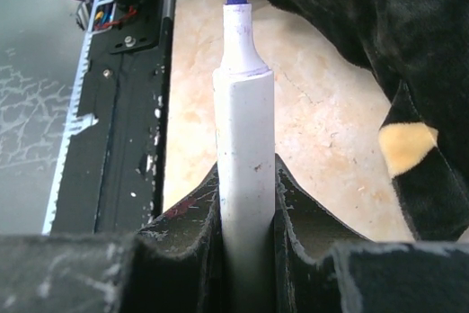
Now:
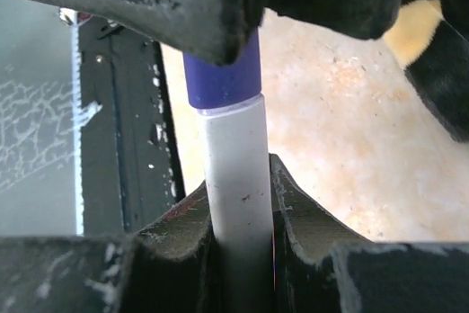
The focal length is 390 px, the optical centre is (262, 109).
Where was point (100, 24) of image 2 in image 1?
[115, 40]
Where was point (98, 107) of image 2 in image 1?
[94, 120]
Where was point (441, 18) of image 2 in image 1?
[435, 144]
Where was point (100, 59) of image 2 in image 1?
[107, 74]
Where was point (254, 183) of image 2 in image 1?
moved
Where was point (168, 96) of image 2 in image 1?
[166, 130]
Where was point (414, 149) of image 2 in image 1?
hidden
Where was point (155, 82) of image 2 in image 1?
[157, 113]
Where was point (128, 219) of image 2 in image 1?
hidden
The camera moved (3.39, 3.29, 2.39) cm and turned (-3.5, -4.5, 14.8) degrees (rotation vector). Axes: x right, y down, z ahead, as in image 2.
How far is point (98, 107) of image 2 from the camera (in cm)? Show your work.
In image 1: (94, 120)
Lens distortion: small
Corrected for the turn = (94, 120) rotated by (3.5, 4.5, -14.8) degrees = (134, 134)
Shift in x = 134 - 98 = 36 px
Pixels from centre = 134 - 262 = -128 px
Depth = (focal length * move right - pixels from centre * move ahead) / shift = (390 * 3.39 - (-128) * 2.39) / 36 = (1322.1 - (-305.92)) / 36 = 1628.02 / 36 = 45.2 cm
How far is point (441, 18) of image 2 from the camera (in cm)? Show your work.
In image 1: (435, 144)
Lens distortion: small
Corrected for the turn = (435, 144) rotated by (3.5, 4.5, -14.8) degrees = (473, 70)
Shift in y = 70 - 18 = 52 px
Pixels from centre = 70 - 109 = -39 px
Depth = (focal length * move down - pixels from centre * move ahead) / shift = (390 * 3.29 - (-39) * 2.39) / 52 = (1283.1 - (-93.21)) / 52 = 1376.31 / 52 = 26.5 cm
